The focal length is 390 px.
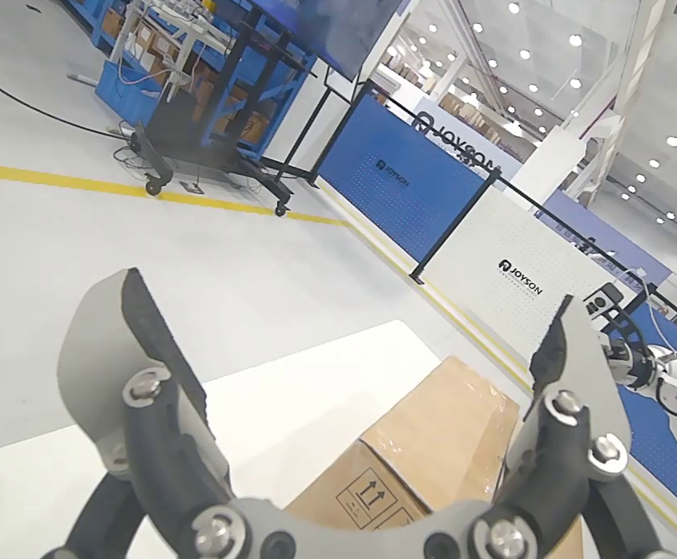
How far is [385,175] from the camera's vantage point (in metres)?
3.450

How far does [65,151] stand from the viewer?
191.3 cm

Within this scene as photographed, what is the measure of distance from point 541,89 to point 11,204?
681.3cm

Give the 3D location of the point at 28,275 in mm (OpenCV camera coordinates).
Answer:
(-975, -13, 1225)

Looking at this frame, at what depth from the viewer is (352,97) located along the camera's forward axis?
3.142m

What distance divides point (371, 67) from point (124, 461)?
3.622 metres

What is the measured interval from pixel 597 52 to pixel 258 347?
20.729 ft

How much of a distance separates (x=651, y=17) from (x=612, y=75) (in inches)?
31.81

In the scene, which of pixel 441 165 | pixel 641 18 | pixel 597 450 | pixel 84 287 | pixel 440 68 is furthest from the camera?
pixel 440 68

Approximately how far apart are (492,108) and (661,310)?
4.838 metres

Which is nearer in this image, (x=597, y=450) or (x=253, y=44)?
(x=597, y=450)

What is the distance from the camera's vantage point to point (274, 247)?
2.341m

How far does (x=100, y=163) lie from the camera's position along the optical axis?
2.002 metres

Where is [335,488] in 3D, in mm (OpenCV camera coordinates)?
(-3, 168, 306)

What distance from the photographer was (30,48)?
261.6cm

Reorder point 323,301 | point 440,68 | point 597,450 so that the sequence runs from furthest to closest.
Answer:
point 440,68
point 323,301
point 597,450

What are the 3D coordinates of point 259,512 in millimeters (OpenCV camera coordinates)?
(-13, 38, 62)

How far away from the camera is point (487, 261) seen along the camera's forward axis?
3076 mm

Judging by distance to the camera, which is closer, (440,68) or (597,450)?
(597,450)

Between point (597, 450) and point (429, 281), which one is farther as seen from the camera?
point (429, 281)

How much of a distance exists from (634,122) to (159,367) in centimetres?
750.3

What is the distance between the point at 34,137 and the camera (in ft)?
6.061

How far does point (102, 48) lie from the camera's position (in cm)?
332.9
